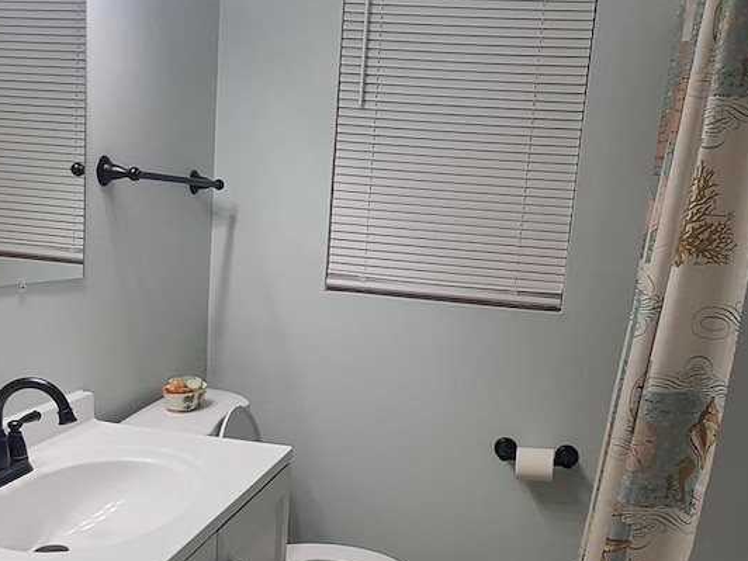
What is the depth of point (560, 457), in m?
2.303
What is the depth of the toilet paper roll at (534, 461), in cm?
226.2
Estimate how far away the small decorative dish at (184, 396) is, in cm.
206.2
